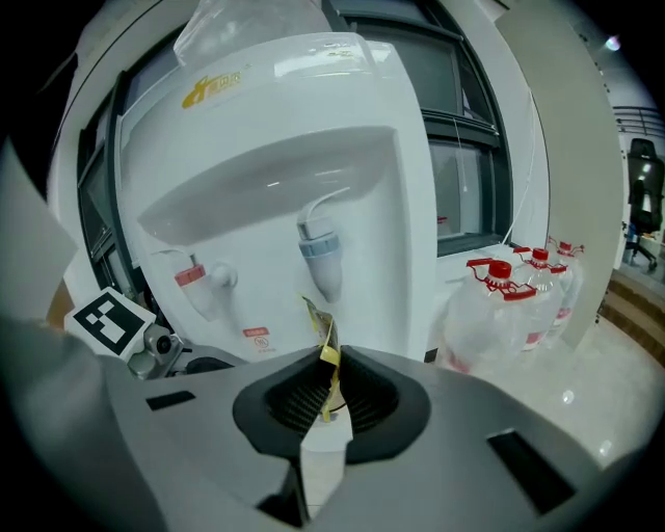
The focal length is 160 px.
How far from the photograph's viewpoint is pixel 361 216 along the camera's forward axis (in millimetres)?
137

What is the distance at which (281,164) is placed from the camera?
10.9 cm

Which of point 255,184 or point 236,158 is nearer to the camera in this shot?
point 236,158

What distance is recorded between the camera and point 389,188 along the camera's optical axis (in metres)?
0.115

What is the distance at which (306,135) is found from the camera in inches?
3.42

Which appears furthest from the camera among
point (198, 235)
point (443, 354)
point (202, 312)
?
point (443, 354)

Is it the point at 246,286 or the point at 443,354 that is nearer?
the point at 246,286

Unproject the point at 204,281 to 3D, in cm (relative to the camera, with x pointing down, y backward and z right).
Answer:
(1.2, -11.2, -11.3)

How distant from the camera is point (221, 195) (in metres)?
0.118

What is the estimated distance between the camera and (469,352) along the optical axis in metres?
0.332

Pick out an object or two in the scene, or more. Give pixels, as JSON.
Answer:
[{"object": "white water dispenser", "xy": [282, 157]}]

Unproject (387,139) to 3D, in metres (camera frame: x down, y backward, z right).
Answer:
(-0.094, -0.094, 0.038)

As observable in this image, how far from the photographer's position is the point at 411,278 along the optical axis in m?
0.130

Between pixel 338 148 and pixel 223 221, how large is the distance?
124 millimetres

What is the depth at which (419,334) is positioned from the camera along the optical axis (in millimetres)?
156

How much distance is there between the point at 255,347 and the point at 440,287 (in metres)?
0.630

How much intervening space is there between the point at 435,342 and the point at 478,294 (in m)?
0.247

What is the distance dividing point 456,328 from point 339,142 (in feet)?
1.850
